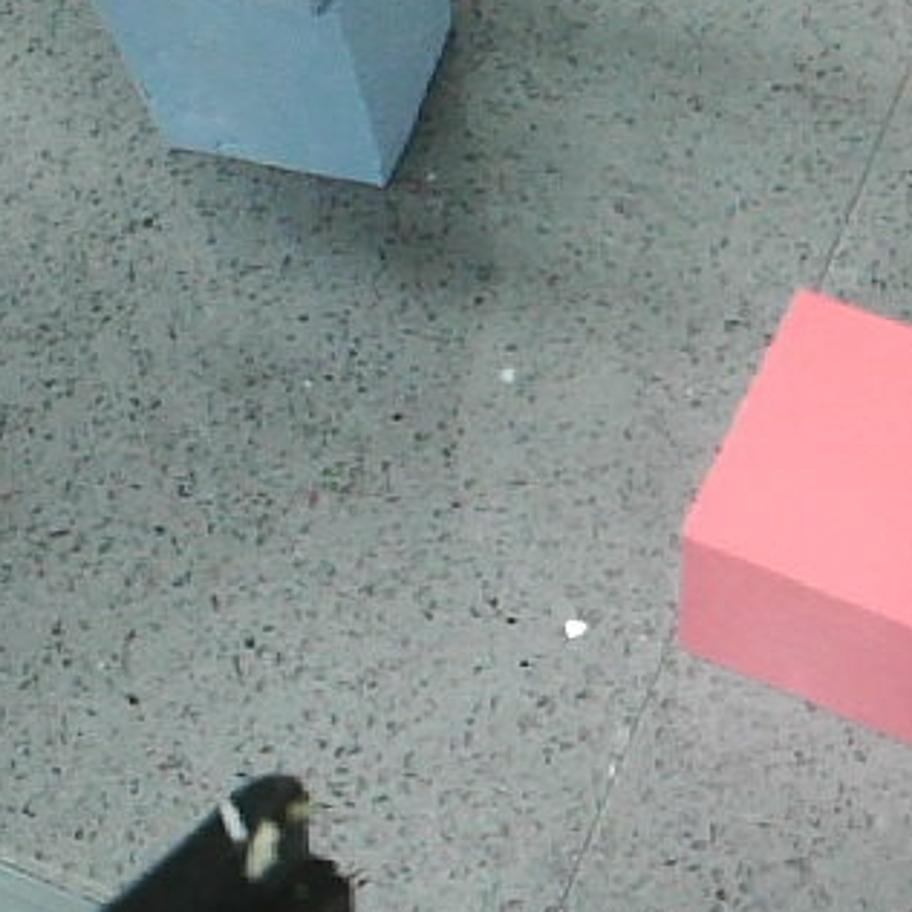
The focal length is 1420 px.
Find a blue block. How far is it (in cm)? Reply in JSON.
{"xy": [290, 88], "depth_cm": 34.4}
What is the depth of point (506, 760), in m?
0.299
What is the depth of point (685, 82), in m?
0.387
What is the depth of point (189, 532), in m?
0.323
